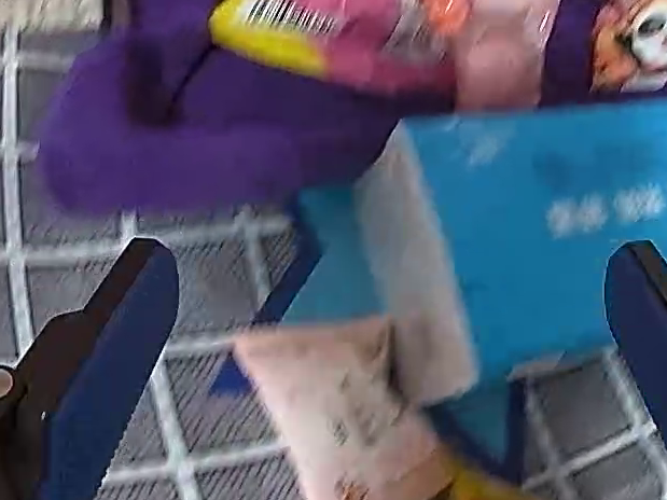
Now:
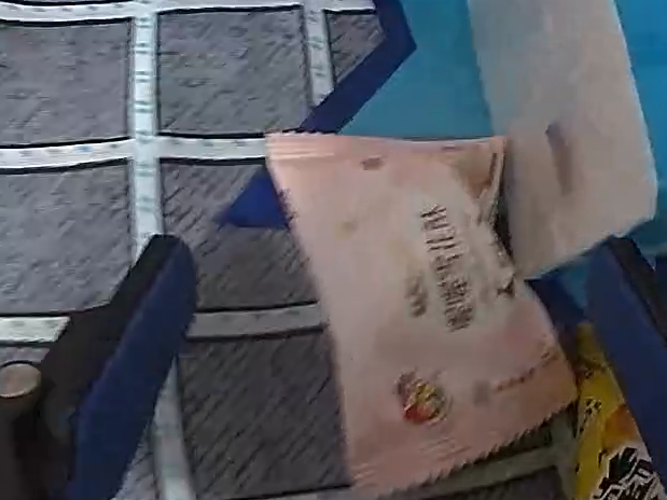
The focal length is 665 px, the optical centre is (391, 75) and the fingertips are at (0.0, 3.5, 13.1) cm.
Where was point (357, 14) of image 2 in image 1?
[280, 235]
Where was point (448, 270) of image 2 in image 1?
[359, 413]
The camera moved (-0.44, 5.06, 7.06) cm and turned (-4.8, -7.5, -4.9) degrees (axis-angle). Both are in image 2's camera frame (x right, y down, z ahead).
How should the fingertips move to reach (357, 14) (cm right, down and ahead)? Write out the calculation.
Same point in image 1: (280, 235)
Lens distortion: small
Corrected for the turn = (280, 235) rotated by (4.8, 7.5, 4.9) degrees = (359, 169)
Shift in y = 169 - 14 = 155 px
Pixels from centre = 169 - 75 = 94 px
Depth = (focal length * move down - pixels from centre * move ahead) / shift = (665 * 5.06 - 94 * 7.06) / 155 = (3364.9 - 663.64) / 155 = 2701.26 / 155 = 17.4 cm
Right of the camera = (x - centre x) * depth / focal length = (357 - 391) * 17.4 / 665 = -0.9 cm
Down from the camera = (y - centre y) * depth / focal length = (14 - 75) * 17.4 / 665 = -1.6 cm
From the fingertips = (right, down, depth) - fingertips = (-0.9, -1.6, 17.4) - (0.0, 3.5, 13.1) = (-0.9, -5.1, 4.3) cm
Between the fingers? no
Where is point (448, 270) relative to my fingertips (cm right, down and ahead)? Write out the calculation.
Same point in image 1: (359, 413)
Lens distortion: too large to triangulate
Depth by eye: about 12.1 cm
Right of the camera: about 1.1 cm
Down from the camera: about 3.7 cm
From the fingertips = (right, down, depth) - fingertips = (1.1, 3.7, 12.1) - (0.0, 3.5, 13.1) = (1.1, 0.2, -1.0) cm
Between the fingers? yes
